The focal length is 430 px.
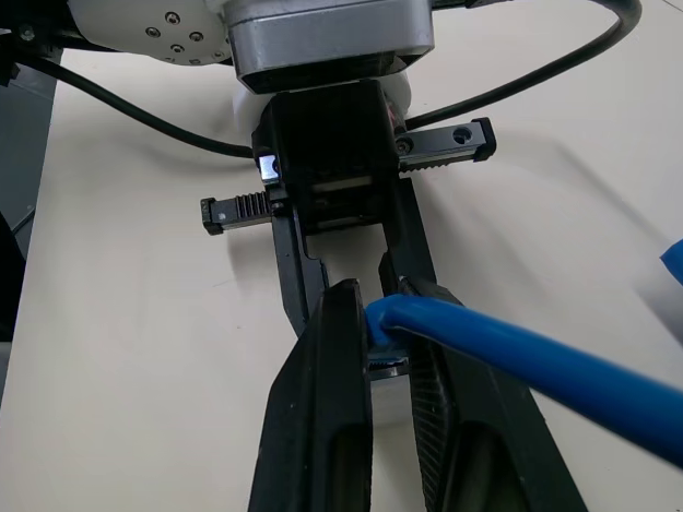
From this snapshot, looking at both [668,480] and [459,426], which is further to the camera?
[668,480]

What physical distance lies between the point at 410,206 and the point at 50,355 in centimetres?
14.7

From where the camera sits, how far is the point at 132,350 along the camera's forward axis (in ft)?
0.535

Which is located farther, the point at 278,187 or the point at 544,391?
the point at 278,187

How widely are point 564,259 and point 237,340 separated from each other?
0.135 m

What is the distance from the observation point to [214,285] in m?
0.175

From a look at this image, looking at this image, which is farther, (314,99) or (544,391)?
(314,99)

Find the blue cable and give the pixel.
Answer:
(538, 368)

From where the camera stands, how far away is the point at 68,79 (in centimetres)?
17.7

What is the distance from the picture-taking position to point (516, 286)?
0.171 metres

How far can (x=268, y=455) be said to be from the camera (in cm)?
6.0

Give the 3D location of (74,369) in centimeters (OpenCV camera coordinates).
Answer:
(-10.1, 4.3, 16.0)

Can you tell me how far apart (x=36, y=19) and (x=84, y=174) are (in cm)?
8.1

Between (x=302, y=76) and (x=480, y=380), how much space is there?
0.073m

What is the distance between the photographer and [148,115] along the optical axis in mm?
196

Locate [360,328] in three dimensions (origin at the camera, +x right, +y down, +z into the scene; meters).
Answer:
(0.003, 0.012, 0.074)

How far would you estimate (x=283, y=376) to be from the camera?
0.071 m

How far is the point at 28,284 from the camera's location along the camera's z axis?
7.12 inches
